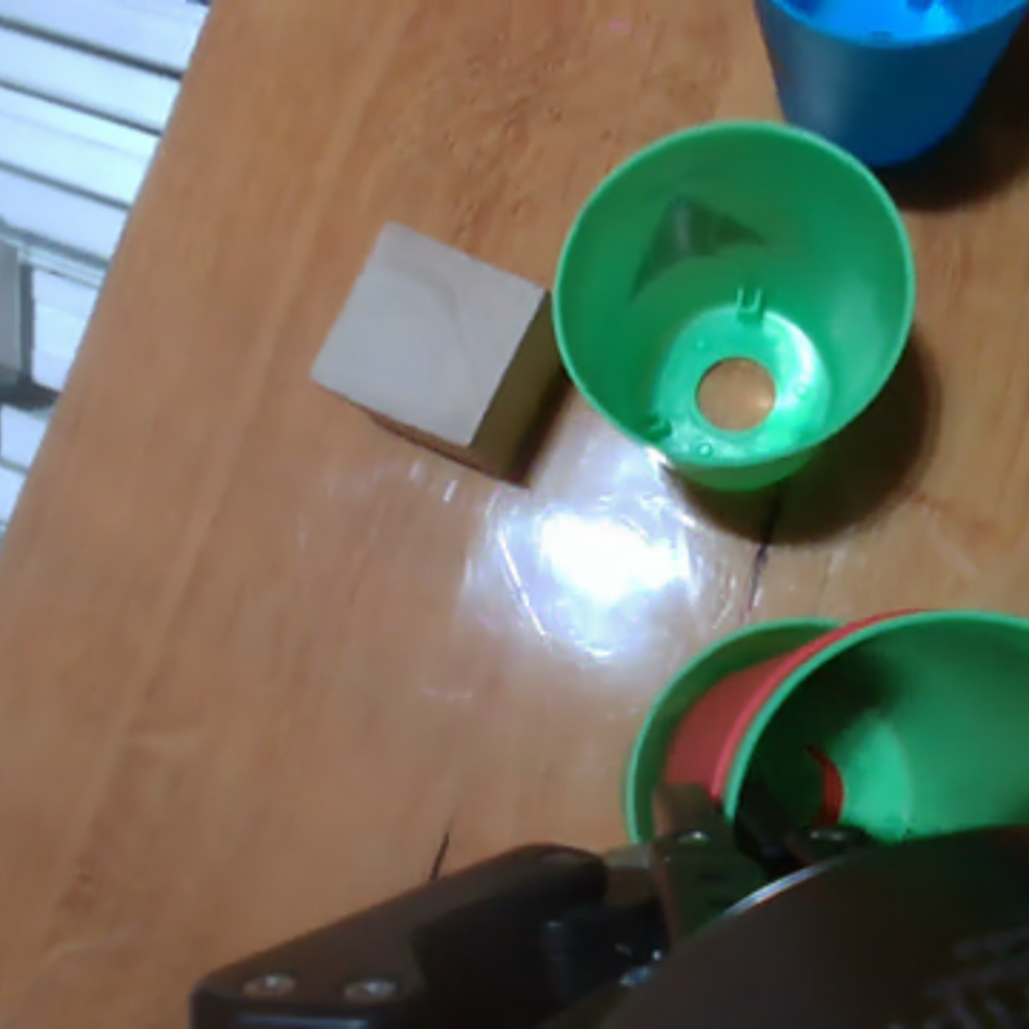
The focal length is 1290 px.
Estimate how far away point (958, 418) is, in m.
0.35
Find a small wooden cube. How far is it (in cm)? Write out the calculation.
Location: (441, 355)
Edges: (408, 433), (487, 265)
Size in pixels = √((487 - 408)² + (433 - 265)²) = 186 px
Real size ≈ 4.8 cm
Depth = focal length · real size / size in pixels = 1290 · 4.8 / 186 = 33.3 cm
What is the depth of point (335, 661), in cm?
38.1
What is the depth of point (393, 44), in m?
0.40
